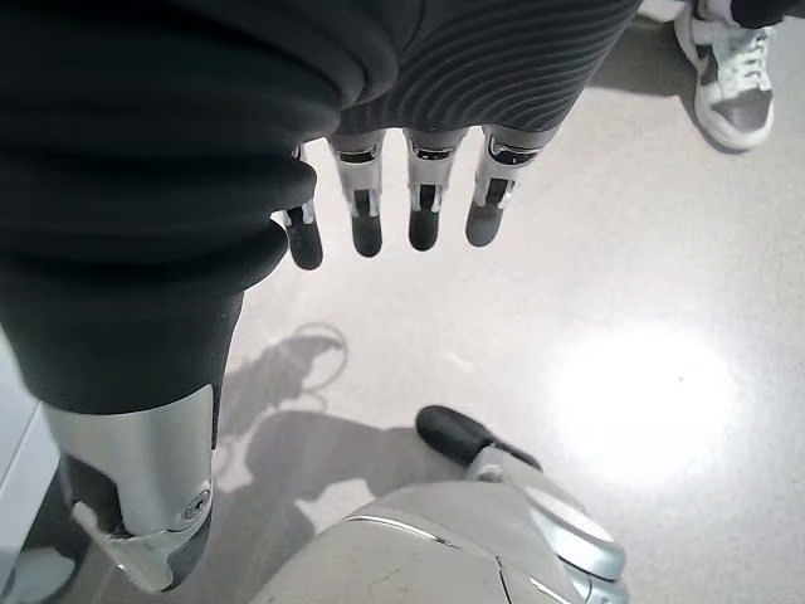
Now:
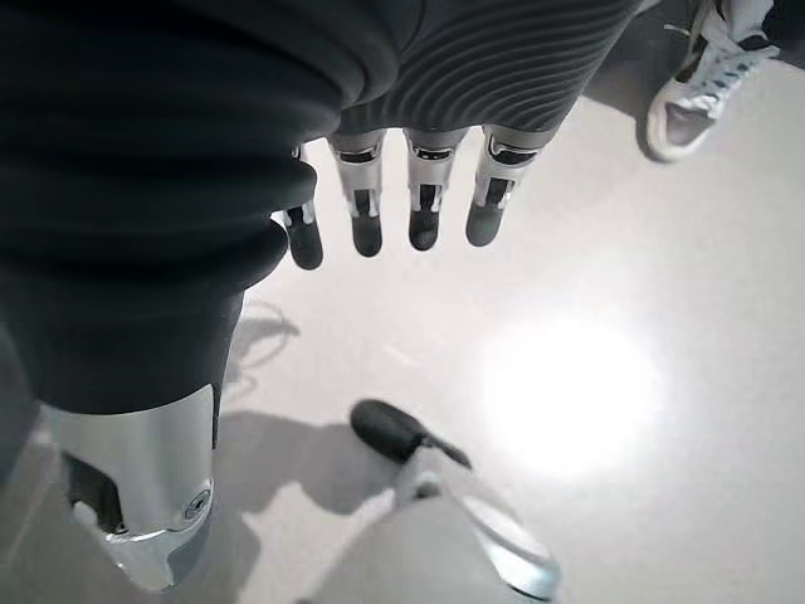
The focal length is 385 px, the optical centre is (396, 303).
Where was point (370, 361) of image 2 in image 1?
[432, 368]
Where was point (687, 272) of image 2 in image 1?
[770, 263]
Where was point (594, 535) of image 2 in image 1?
[680, 547]
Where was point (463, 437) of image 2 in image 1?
[532, 442]
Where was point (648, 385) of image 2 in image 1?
[733, 386]
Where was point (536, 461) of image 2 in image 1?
[611, 467]
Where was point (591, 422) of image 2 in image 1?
[670, 426]
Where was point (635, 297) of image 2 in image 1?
[712, 292]
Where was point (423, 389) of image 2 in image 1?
[486, 394]
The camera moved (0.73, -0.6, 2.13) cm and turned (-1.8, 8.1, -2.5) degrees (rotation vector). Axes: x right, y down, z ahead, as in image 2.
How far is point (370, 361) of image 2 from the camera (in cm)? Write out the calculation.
Match in image 1: (432, 368)
Lens distortion: small
Without the rotation = (432, 368) rotated by (1.8, -8.1, 2.5) degrees = (375, 356)
Parallax in x = 375 - 370 = 5 px, too small to triangulate
Estimated depth ≈ 62.9 cm
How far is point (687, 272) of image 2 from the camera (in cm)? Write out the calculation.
Match in image 1: (770, 263)
Lens distortion: small
Without the rotation = (770, 263) rotated by (1.8, -8.1, 2.5) degrees = (679, 269)
Parallax in x = 679 - 687 = -8 px, too small to triangulate
Estimated depth ≈ 60.0 cm
